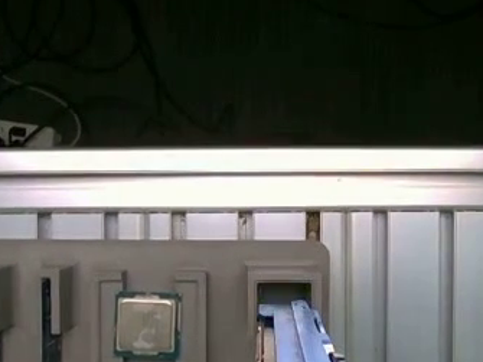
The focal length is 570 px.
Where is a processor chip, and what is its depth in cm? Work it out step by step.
Location: (144, 315)
Edge pixels: (147, 293), (147, 356)
Size in pixels = 356 - 293 = 63 px
True size ≈ 3.6 cm
Distance = focal length * true size / size in pixels = 570 * 3.6 / 63 = 32.6 cm
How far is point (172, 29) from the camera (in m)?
1.156
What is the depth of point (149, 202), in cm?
33.7
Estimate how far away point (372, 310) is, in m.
0.342
